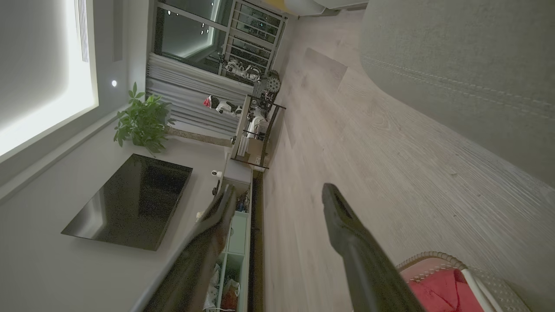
Input: How far is the spot at <226, 86> from me, looking through this camera?
[1] 3.68 m
[2] 2.01 m
[3] 1.10 m
Output: [1]
Input: Compute the depth of the spot at <258, 174> in camera coordinates.
[1] 2.09 m
[2] 2.97 m
[3] 1.47 m
Output: [2]
Input: Say whether the spot at <154, 27> is located less than 1 m from the camera that shot this.
[1] Yes
[2] No
Output: [2]
Input: depth from camera for the spot at <188, 160>
[1] 0.89 m
[2] 1.32 m
[3] 2.89 m
[4] 1.95 m
Output: [3]
Input: which of the spot at <177, 202> and the spot at <279, 44> does the camera see from farther away
[1] the spot at <279, 44>
[2] the spot at <177, 202>
Output: [1]
Input: the camera and the spot at <243, 293> less than 2 m apart?
[1] No
[2] Yes
Output: [2]
Input: Roughly how far is the spot at <154, 27> from the spot at <188, 160> in the actual scene?
[1] 2.26 m
[2] 3.58 m
[3] 1.43 m
Output: [1]
Input: How distant is the spot at <279, 44> from the spot at <243, 293>?
[1] 2.23 m
[2] 3.39 m
Output: [2]
